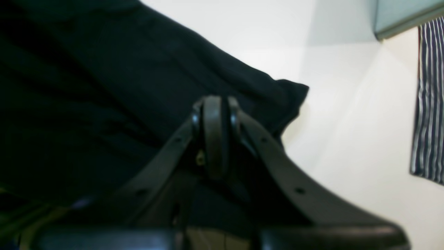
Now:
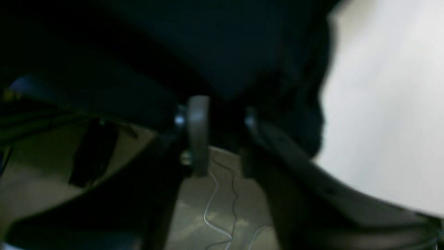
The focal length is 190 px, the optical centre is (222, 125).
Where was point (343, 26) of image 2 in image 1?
[285, 133]
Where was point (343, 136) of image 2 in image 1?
hidden
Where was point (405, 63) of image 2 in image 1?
[331, 149]
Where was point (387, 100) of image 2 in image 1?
[326, 175]
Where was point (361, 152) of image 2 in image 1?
hidden
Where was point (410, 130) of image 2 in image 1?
[349, 194]
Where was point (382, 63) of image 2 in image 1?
[316, 152]
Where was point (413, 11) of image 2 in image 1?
[328, 117]
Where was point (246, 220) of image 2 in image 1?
out of view
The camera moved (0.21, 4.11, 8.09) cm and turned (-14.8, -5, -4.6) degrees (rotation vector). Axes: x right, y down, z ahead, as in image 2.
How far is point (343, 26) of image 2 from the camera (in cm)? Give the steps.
In image 1: (285, 133)
Lens distortion: small
With the camera's turn undone = (285, 133) rotated by (14.8, 5, 4.6) degrees = (307, 89)
Shift in y = 89 - 26 = 63 px
Pixels from centre = 89 - 125 = -36 px
Depth = (focal length × move down - pixels from centre × move ahead) / shift = (190 × 4.11 - (-36) × 8.09) / 63 = (780.9 - (-291.24)) / 63 = 1072.14 / 63 = 17.0 cm
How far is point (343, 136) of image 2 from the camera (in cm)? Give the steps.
In image 1: hidden, so can't triangulate
Depth ≈ 19.2 cm
